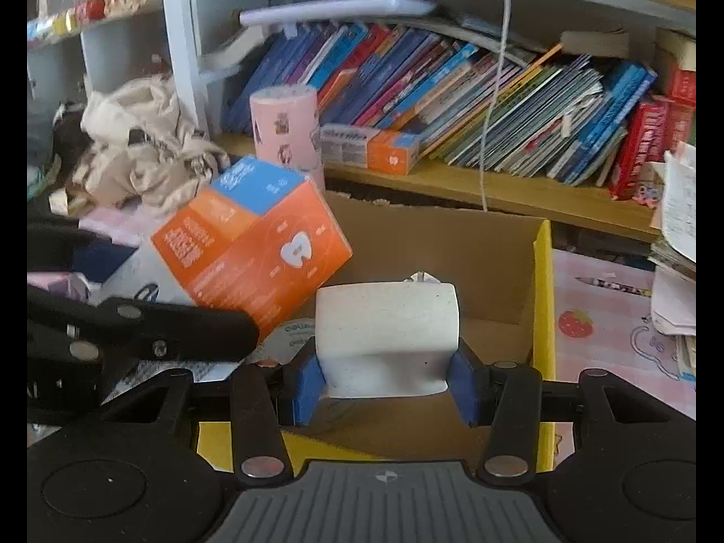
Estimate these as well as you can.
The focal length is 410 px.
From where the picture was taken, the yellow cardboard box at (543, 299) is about 24.4 cm away.
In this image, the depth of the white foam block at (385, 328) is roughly 13.3 cm.
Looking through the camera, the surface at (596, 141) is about 45.9 cm away.
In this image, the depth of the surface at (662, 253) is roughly 35.0 cm.
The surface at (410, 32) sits 47.8 cm from the camera.
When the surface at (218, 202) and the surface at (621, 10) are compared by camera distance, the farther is the surface at (621, 10).
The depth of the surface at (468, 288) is 36.7 cm.
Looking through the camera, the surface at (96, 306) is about 9.3 cm away.
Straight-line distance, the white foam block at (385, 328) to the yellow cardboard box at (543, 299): 15.4 cm.
